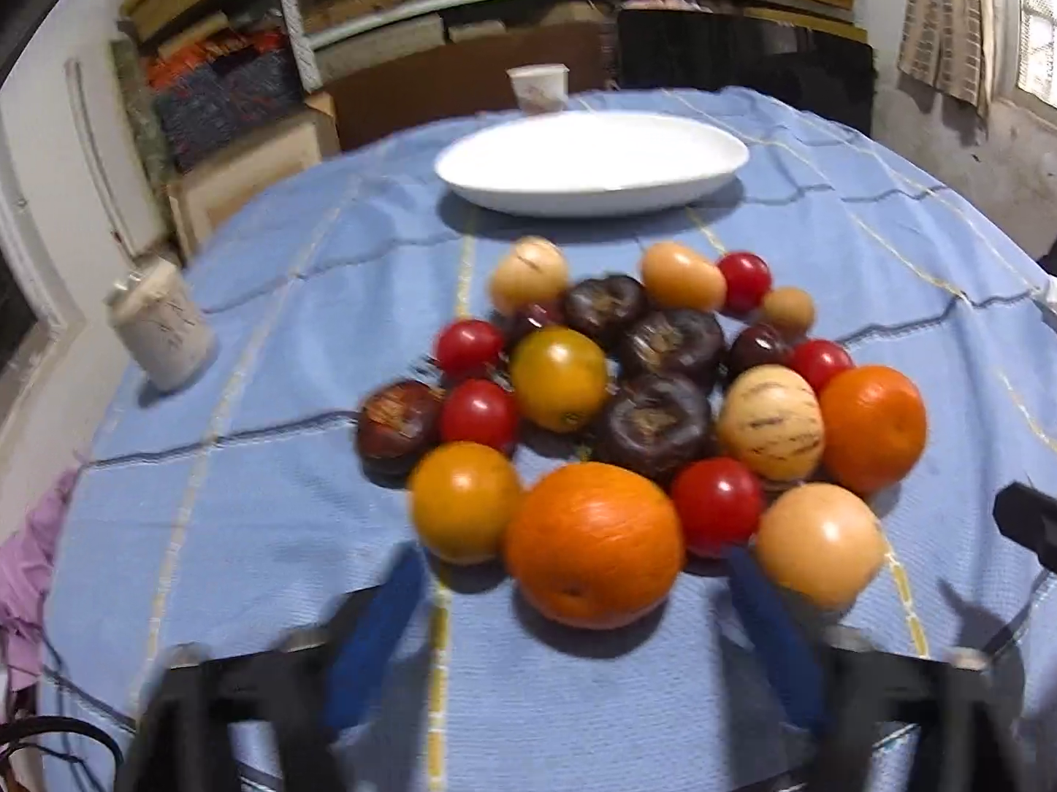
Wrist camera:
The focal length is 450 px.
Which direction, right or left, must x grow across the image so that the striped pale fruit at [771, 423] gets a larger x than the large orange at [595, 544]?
right
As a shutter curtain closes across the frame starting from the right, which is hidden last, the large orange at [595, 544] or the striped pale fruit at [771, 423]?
the large orange
